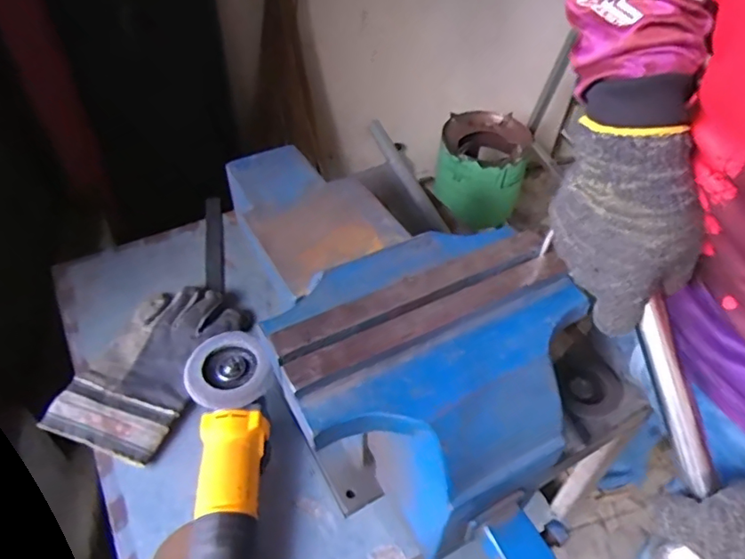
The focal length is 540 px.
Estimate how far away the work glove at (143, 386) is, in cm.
67.9
